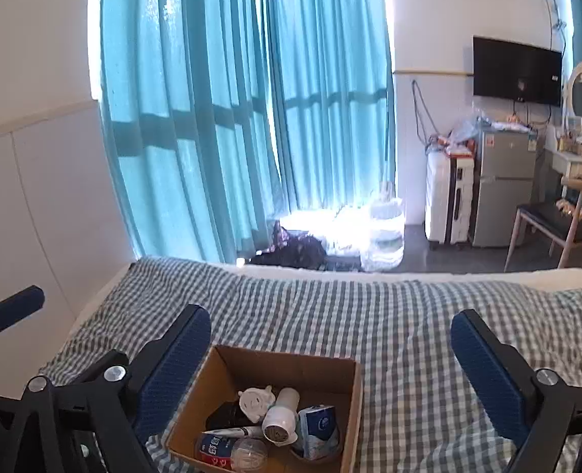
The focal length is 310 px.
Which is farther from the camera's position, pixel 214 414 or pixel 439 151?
pixel 439 151

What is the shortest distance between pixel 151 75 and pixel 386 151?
1762mm

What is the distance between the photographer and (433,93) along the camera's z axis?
1866 millimetres

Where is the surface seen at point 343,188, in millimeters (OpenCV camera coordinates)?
(421, -387, 2488)

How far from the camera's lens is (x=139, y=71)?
1.018 m

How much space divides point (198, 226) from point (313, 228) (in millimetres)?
1009

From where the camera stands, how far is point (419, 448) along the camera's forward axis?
0.330 meters

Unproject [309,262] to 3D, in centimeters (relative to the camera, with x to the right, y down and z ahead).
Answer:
(11.5, 16.9, 202.6)

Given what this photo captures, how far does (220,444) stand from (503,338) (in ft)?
1.456

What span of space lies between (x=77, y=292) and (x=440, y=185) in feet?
6.251

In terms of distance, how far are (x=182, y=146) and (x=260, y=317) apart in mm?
988

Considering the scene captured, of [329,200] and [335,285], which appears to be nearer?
[335,285]

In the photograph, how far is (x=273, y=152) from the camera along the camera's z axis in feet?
7.815

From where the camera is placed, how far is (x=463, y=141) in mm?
1762

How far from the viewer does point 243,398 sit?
1.338 ft

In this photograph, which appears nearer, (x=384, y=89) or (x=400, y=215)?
(x=400, y=215)

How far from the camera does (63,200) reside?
2.366 feet

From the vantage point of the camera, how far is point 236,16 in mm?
1559

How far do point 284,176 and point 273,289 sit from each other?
1.874 m

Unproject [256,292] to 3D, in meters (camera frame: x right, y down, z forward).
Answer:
(-0.082, 0.130, 0.718)

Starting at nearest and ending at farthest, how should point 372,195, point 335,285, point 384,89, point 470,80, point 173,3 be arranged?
point 335,285
point 173,3
point 470,80
point 384,89
point 372,195

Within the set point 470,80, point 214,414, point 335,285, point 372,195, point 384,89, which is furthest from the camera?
point 372,195

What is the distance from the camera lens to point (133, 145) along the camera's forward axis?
3.532 feet
